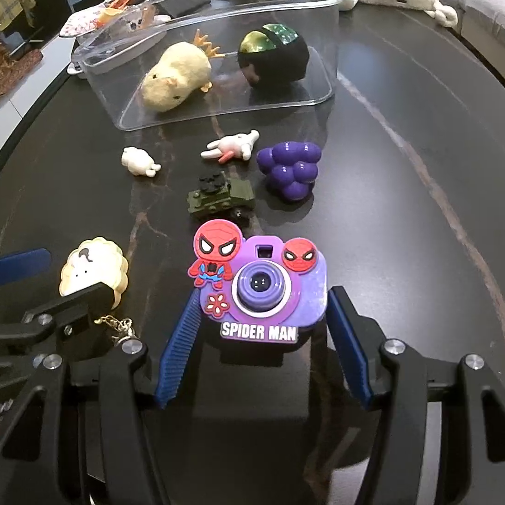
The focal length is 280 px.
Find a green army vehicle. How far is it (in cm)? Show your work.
Location: (220, 195)
Edges: (190, 193), (253, 201)
Size in the image = sqrt((253 - 190)^2 + (201 - 193)^2) = 64 px
True size ≈ 3.9 cm
Depth = focal length * true size / size in the image = 280 * 3.9 / 64 = 17.1 cm
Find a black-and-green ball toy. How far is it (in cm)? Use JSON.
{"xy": [274, 53], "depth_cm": 20.2}
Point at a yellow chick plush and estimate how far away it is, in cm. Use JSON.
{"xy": [179, 76], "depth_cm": 22.0}
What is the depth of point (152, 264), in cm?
17.0
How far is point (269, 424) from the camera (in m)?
0.112
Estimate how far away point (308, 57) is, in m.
0.198
